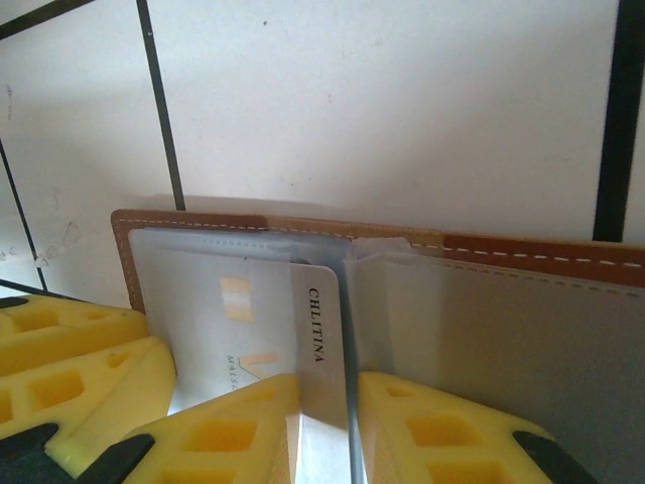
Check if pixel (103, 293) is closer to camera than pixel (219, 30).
Nope.

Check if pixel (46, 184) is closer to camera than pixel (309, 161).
Nope.

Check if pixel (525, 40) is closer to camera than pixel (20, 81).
Yep.

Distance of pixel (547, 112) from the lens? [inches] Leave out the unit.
2.4

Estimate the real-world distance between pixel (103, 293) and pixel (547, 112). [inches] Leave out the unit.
6.0

